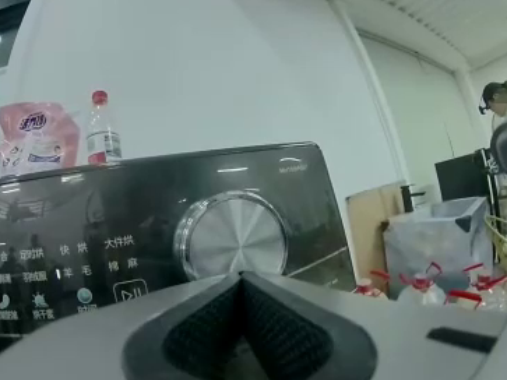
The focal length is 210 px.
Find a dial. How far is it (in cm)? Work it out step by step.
Position in the image: (228, 232)
Opposite edges: (175, 237), (284, 230)
Apparent size = √((284 - 175)² + (237 - 230)²) = 109 px
Physical size ≈ 5.8 cm
Distance from the camera = focal length × physical size / apparent size = 210 × 5.8 / 109 = 11.2 cm
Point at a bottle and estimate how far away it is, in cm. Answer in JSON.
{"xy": [104, 145], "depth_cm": 34.0}
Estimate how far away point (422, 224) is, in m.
0.892
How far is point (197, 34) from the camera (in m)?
1.054
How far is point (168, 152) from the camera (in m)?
0.900
